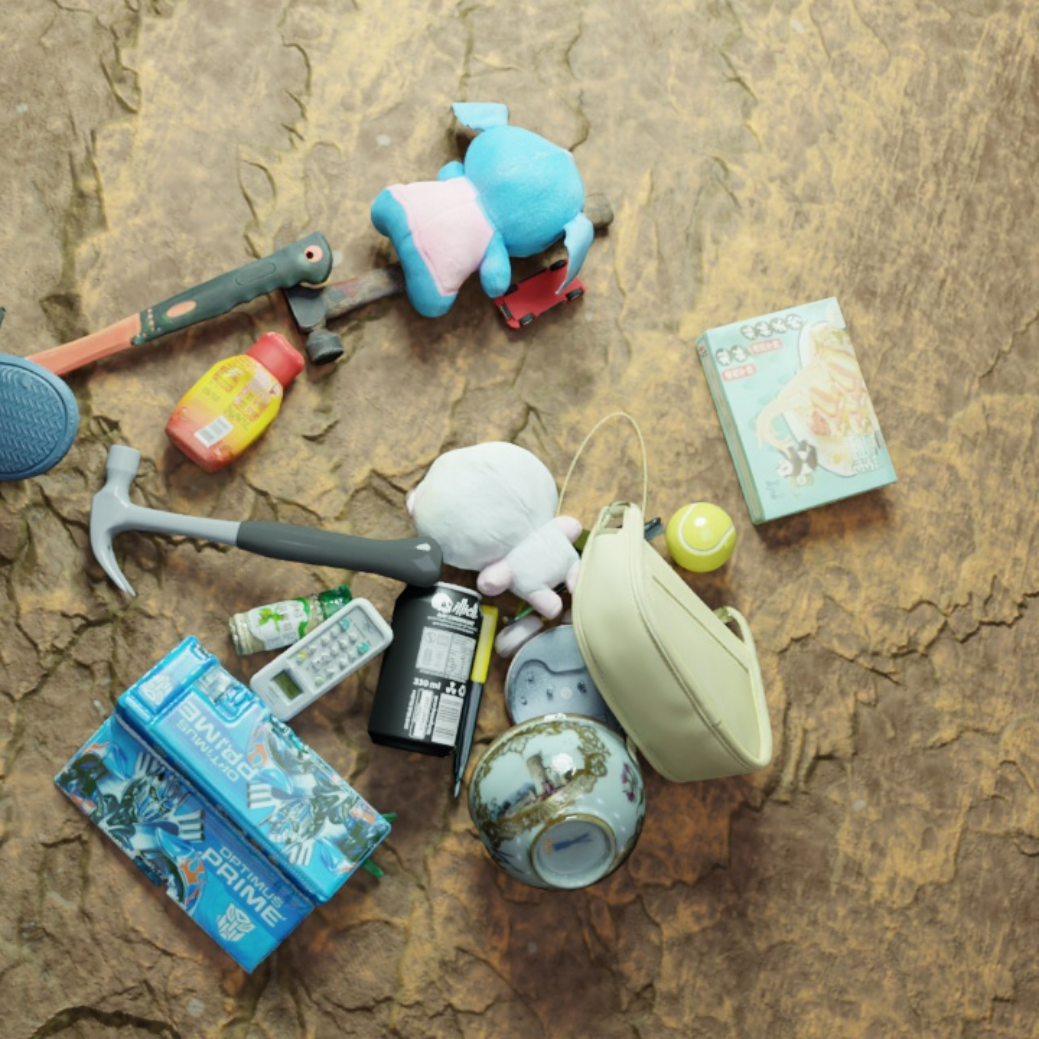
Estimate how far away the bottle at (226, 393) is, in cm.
118.3
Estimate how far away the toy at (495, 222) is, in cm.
121.1
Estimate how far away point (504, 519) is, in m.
1.132
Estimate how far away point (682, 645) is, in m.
1.123
